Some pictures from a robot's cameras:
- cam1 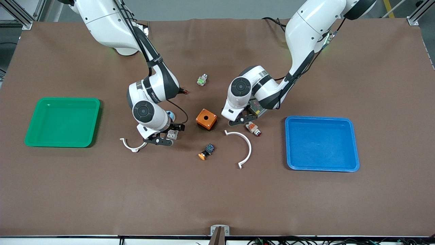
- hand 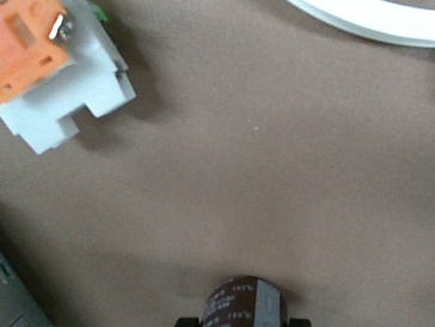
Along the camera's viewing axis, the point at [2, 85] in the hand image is 12.6 cm out.
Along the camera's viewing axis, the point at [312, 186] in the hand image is 15.0 cm out.
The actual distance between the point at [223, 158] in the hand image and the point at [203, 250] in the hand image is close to 3.4 cm.
